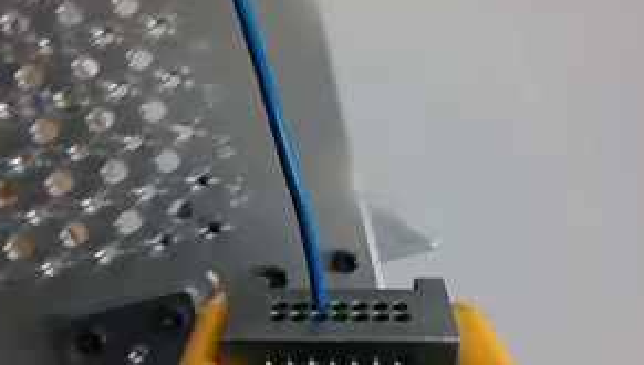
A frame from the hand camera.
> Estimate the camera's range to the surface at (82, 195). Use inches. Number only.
9.9
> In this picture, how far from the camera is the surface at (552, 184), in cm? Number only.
31.6
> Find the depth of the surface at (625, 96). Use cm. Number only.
32.0
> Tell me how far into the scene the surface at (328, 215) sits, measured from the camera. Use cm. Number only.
27.1
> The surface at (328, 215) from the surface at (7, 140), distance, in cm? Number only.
12.3
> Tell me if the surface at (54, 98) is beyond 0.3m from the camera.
no
